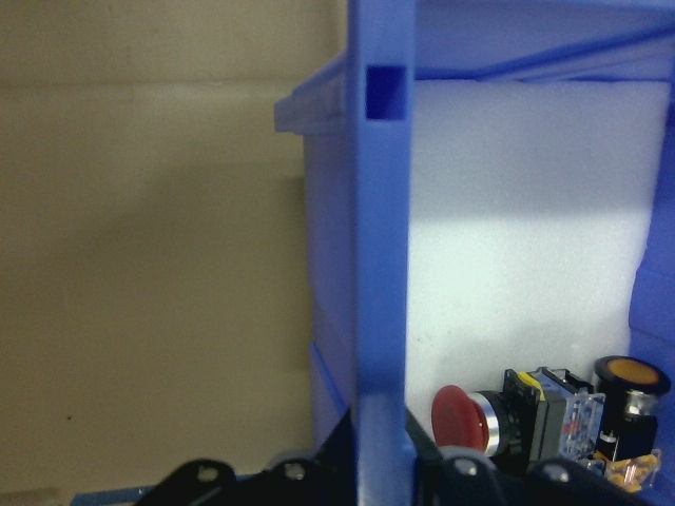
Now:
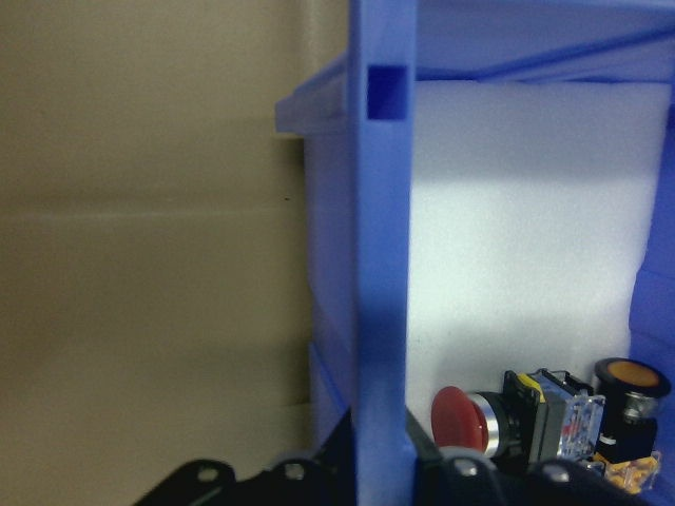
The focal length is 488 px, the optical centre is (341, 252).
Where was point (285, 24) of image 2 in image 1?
out of view
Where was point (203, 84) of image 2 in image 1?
out of view
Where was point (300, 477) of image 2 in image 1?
on the gripper
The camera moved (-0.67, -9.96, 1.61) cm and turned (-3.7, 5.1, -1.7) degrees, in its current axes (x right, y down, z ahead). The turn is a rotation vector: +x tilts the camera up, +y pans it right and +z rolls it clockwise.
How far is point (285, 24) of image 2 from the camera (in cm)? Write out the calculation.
Same point in image 1: out of view, so can't triangulate
Estimated depth ≈ 23.5 cm
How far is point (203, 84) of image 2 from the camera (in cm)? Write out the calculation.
Same point in image 1: out of view, so can't triangulate
Estimated depth ≈ 23.4 cm
